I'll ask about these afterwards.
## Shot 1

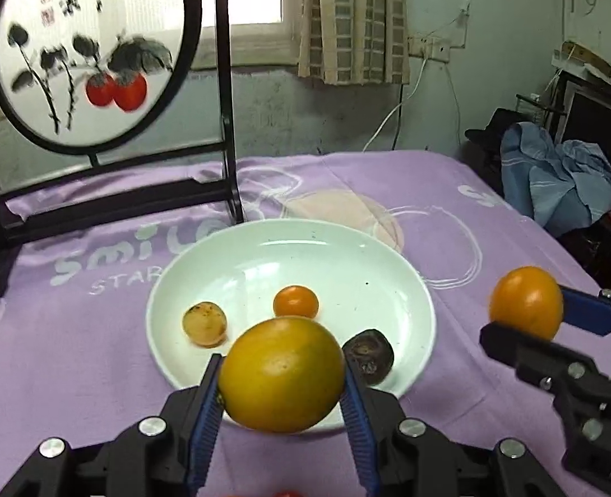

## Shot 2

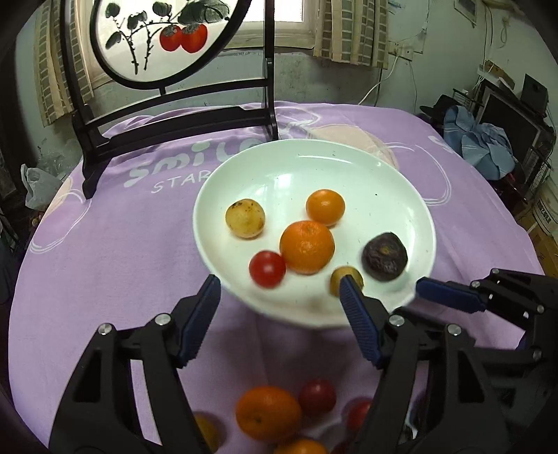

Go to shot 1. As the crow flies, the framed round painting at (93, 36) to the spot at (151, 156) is 0.164 meters.
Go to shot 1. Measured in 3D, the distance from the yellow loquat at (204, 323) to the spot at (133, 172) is 0.394 meters.
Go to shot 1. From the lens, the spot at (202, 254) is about 0.347 meters away.
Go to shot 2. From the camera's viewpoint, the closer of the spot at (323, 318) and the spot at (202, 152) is the spot at (323, 318).
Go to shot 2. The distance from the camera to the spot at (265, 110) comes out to 0.310 meters.
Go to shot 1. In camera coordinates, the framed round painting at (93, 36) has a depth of 0.261 meters.
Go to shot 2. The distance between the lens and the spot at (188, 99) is 0.768 meters.
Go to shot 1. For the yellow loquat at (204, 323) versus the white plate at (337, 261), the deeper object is the white plate.
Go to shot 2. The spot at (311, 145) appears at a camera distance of 0.290 meters.
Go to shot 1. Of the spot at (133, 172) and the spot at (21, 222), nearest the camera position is the spot at (21, 222).
